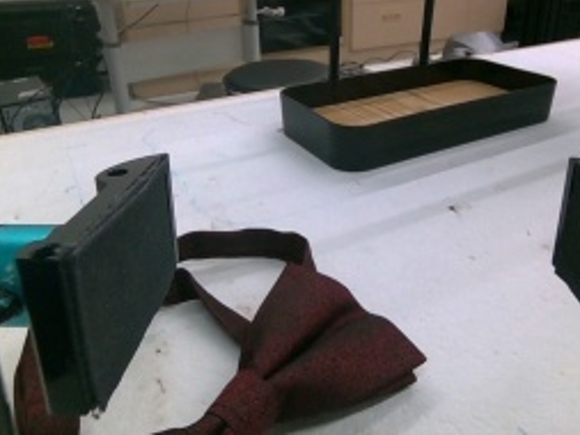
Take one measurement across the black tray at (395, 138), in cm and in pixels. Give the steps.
Physical size: about 20.1 cm
Edge pixels: (288, 135), (554, 89)
Apparent size = sqrt((554 - 288)^2 + (135 - 89)^2) = 270 px
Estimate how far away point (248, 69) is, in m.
1.413
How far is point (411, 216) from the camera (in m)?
0.257
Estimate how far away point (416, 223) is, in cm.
25.1
